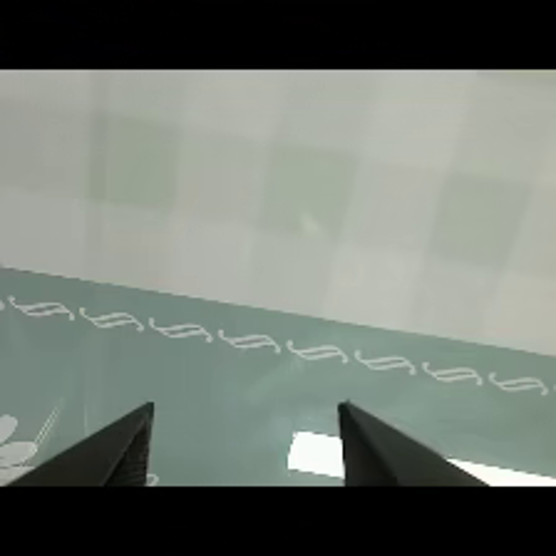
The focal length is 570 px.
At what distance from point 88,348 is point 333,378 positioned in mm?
129

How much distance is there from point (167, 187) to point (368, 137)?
91mm

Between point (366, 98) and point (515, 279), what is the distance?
0.112m

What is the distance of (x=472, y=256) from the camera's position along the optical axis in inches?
10.50

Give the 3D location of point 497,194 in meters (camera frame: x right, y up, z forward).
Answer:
(0.114, 0.051, 0.254)

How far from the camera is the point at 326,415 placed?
1.013 ft

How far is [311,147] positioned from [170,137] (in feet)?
0.202

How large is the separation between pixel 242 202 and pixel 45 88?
0.095 m

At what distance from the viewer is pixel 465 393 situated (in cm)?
29.9

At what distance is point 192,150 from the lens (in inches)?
9.81

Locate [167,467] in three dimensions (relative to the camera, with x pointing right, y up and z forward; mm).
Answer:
(-42, -91, 326)

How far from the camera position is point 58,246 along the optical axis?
0.271m

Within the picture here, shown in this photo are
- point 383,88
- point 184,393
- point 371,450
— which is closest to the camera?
point 371,450

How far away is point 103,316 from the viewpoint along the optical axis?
287 mm

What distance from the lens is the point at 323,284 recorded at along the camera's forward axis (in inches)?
10.84

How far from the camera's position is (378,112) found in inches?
9.45

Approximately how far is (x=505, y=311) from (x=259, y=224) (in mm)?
128

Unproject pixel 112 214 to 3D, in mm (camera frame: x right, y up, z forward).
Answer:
(-59, 44, 264)

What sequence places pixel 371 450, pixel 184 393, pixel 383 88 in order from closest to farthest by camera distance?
pixel 371 450
pixel 383 88
pixel 184 393

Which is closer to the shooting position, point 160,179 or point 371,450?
point 371,450

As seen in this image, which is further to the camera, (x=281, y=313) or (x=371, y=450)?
(x=281, y=313)

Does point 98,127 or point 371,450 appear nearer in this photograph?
point 371,450

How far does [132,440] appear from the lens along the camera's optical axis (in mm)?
166
